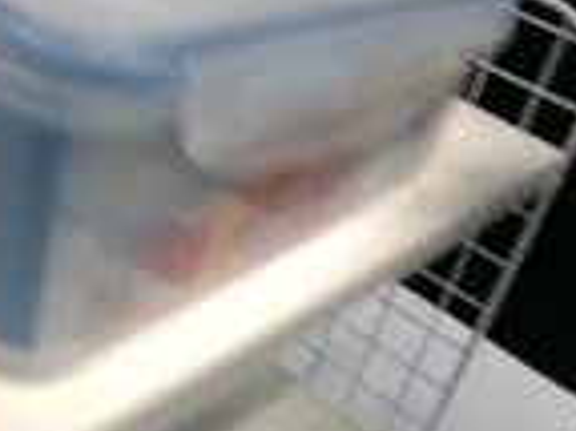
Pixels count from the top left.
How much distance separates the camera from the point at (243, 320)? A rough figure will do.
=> The depth is 0.22 meters.
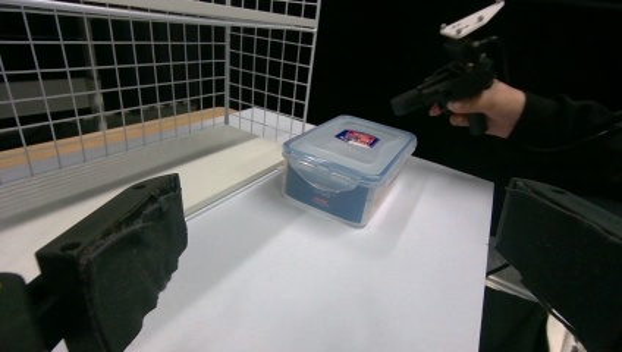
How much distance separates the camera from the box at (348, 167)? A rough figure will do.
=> The depth is 0.33 meters.
